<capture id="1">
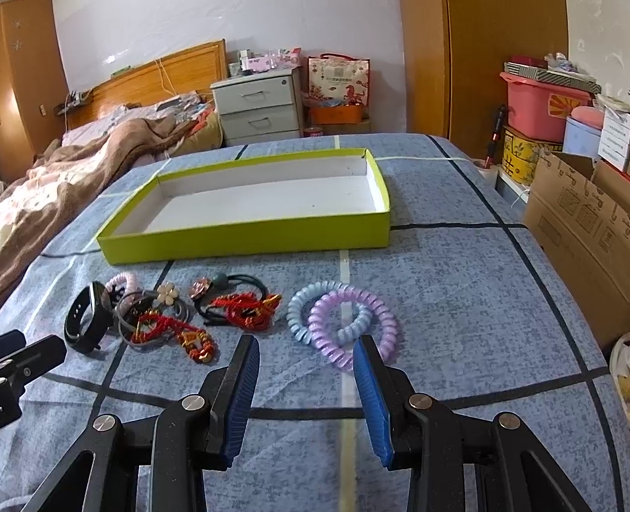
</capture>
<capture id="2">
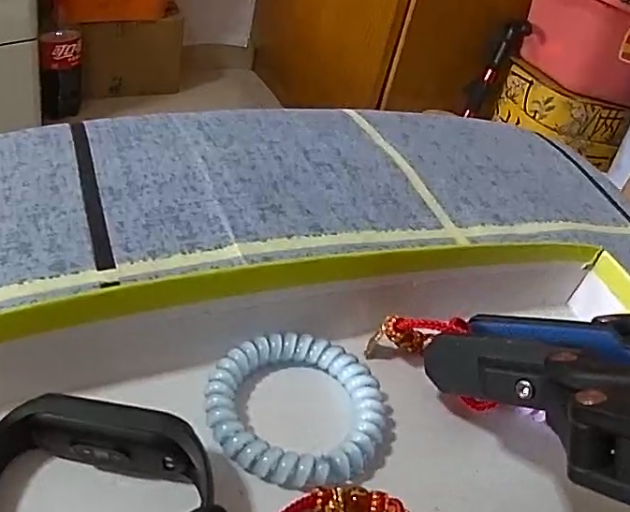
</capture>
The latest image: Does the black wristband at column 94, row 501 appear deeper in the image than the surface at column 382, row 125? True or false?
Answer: False
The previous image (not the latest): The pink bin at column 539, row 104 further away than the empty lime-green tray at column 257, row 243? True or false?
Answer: True
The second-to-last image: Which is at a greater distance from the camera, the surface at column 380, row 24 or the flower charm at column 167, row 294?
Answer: surface at column 380, row 24
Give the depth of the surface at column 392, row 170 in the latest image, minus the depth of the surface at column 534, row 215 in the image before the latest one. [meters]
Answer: -0.318
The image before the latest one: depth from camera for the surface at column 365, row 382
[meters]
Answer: 0.096
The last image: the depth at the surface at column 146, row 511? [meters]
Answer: 0.130
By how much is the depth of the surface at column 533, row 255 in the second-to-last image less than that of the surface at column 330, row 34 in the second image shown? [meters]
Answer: 0.996
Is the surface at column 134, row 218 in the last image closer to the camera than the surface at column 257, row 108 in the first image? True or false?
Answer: True
